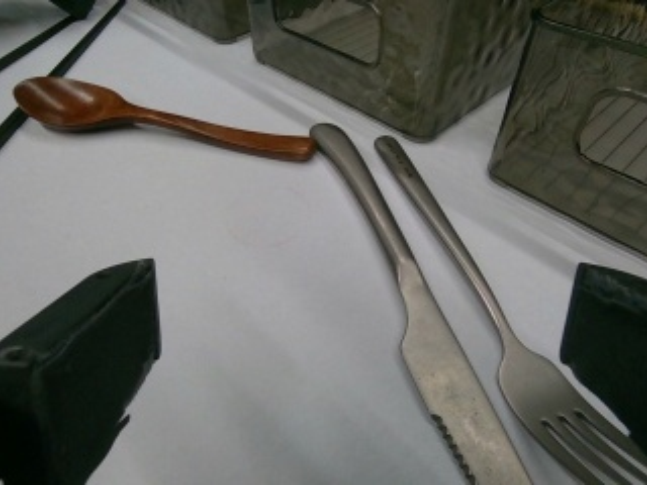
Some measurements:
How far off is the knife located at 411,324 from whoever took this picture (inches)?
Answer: Roughly 6.3 inches.
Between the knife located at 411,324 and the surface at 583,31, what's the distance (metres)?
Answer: Somewhere around 0.120 metres.
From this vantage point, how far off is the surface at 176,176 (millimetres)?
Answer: 222 millimetres.
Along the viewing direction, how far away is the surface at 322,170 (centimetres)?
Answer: The camera is 22.1 centimetres from the surface at 322,170.
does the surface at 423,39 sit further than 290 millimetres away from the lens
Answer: no
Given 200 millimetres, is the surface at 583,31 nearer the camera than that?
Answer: yes
